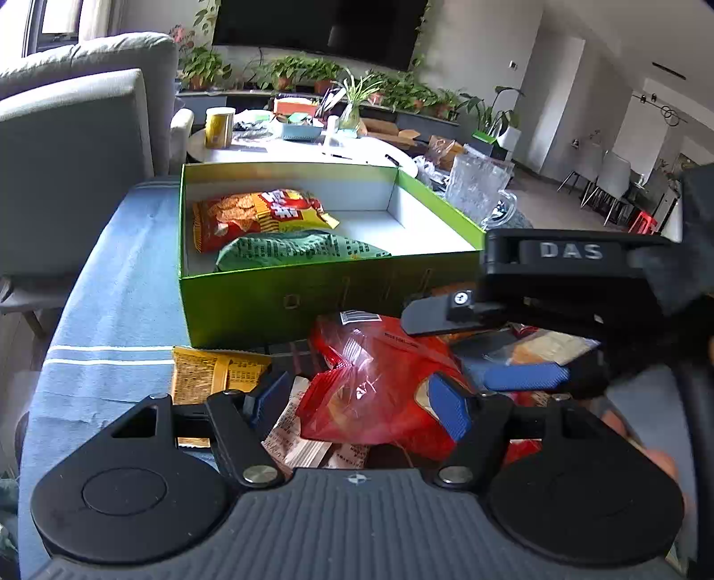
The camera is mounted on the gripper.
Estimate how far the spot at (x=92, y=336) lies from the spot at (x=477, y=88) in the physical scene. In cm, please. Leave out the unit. 346.3
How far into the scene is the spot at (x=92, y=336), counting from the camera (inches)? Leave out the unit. 7.6
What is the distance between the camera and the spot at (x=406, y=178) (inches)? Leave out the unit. 15.8
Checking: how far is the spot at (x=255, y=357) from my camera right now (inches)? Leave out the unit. 8.3
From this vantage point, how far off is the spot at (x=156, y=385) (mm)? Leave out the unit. 184
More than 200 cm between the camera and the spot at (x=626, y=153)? yes
